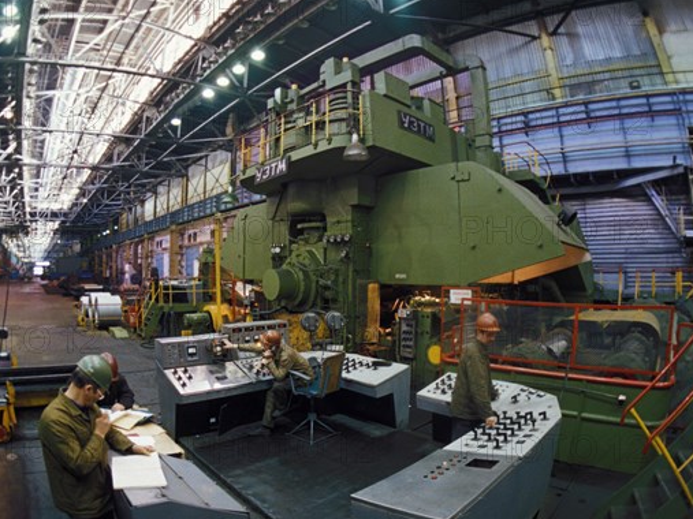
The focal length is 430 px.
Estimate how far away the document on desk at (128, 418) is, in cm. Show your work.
Endpoints: (110, 422), (153, 416)
Actual span ≈ 33.8 cm
Span in pixels = sqrt((153 - 110)^2 + (422 - 416)^2) = 43 px
Depth = focal length * actual span / span in pixels = 430 * 33.8 / 43 = 338.0 cm
